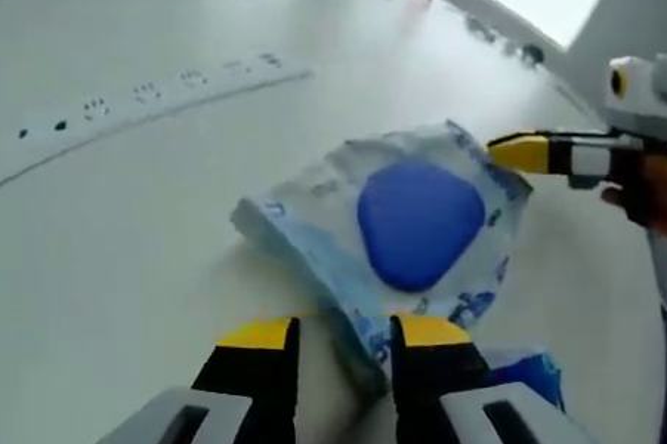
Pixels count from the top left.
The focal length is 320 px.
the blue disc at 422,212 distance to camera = 19 centimetres
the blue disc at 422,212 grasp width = 7 centimetres
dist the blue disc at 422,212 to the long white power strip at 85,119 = 23 centimetres
